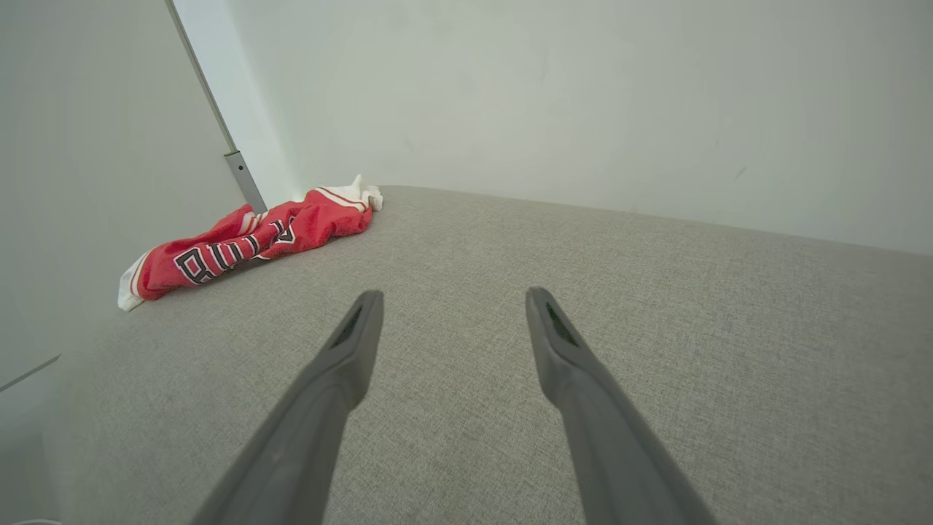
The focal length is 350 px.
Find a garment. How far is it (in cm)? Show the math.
Pixel: (296, 227)
Opposite edges: (120, 280), (380, 192)
Size in the image = √((380 - 120)² + (280 - 192)²) = 274 px
Actual size ≈ 30.6 cm
Depth = focal length × actual size / size in the image = 350 × 30.6 / 274 = 39.1 cm
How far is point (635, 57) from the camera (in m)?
0.433
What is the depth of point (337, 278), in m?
0.315
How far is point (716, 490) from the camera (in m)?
0.130
